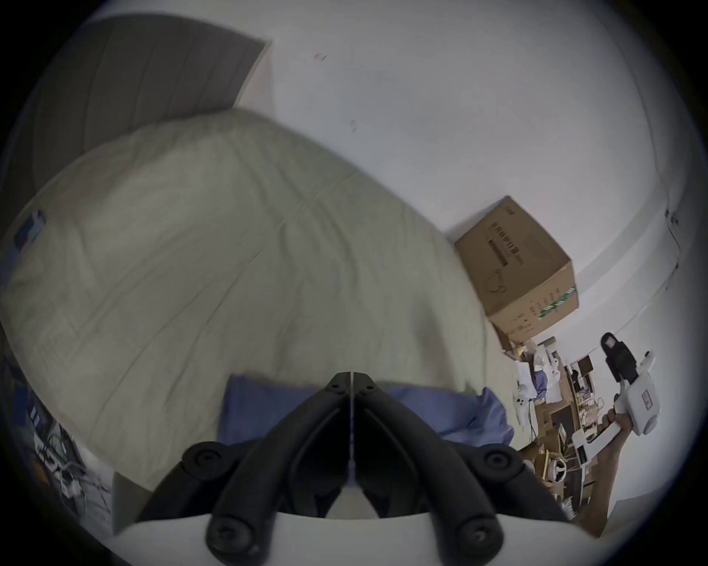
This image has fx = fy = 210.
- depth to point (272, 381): 211 millimeters.
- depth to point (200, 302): 208 millimeters.
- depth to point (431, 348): 433 millimeters.
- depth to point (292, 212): 413 millimeters.
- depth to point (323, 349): 278 millimeters.
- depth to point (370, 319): 369 millimeters.
